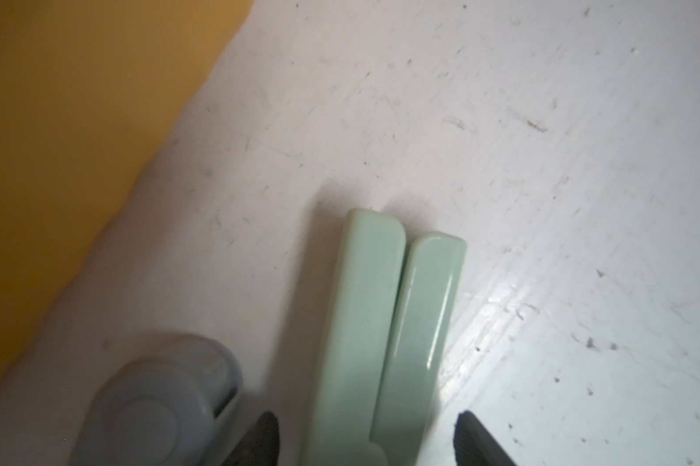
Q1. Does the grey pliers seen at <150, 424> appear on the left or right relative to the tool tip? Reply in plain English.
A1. Relative to my fingers, the grey pliers seen at <150, 424> is on my left.

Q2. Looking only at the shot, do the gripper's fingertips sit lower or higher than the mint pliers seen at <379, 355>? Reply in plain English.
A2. In the shot, the gripper's fingertips appear lower than the mint pliers seen at <379, 355>.

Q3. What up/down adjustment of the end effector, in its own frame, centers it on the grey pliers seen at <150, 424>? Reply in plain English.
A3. In the gripper frame, the vertical correction needed to align with the grey pliers seen at <150, 424> is 21 mm up.

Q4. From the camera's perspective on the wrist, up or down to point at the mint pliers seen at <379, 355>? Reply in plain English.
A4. To point right at the mint pliers seen at <379, 355>, the image-frame shift for the gripper is up.

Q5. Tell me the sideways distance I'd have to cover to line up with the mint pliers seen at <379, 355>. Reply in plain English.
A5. Centering the tool tip on the mint pliers seen at <379, 355> calls for a sideways translation of 4 mm to the right.

